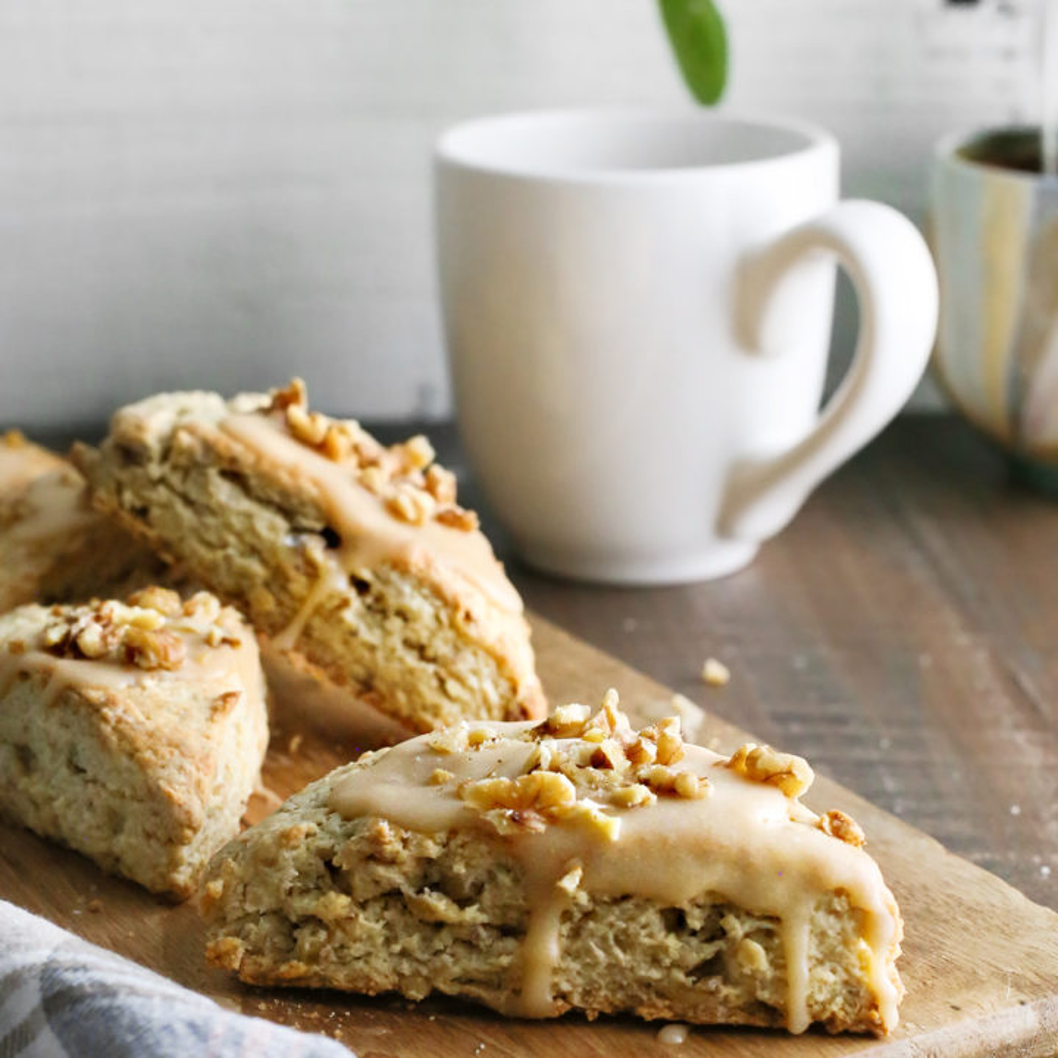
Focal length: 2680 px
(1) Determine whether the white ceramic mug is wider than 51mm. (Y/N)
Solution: Y
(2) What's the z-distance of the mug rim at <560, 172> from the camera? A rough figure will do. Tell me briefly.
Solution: Roughly 567mm from the viewpoint.
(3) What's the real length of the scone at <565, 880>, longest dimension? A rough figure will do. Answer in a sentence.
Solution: It comes to about 109mm.
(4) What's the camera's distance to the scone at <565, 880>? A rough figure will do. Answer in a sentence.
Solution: It's roughly 422mm from the lens.
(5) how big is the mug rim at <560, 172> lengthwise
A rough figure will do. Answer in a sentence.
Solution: I'd put the mug rim at <560, 172> at 90mm.
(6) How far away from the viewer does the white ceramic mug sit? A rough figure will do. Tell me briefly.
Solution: Around 575mm.
